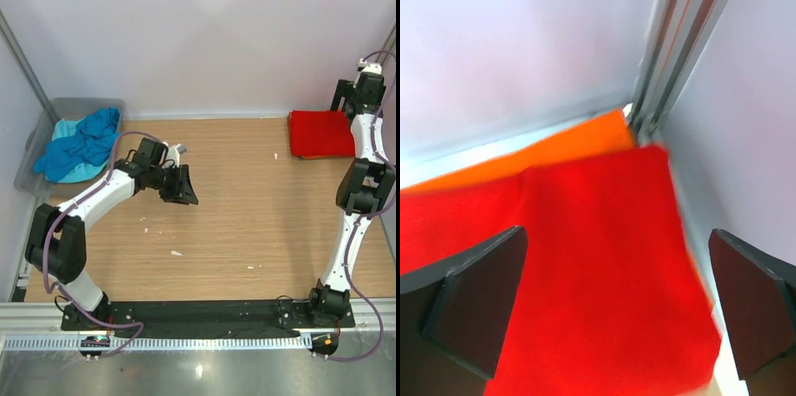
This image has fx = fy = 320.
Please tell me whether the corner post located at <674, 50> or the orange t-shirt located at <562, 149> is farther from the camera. orange t-shirt
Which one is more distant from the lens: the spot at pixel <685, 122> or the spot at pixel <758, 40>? spot at pixel <685, 122>
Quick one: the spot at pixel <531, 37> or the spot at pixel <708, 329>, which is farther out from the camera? spot at pixel <708, 329>
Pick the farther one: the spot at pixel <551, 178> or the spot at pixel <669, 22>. spot at pixel <551, 178>
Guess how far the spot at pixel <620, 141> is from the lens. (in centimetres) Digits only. 27.5
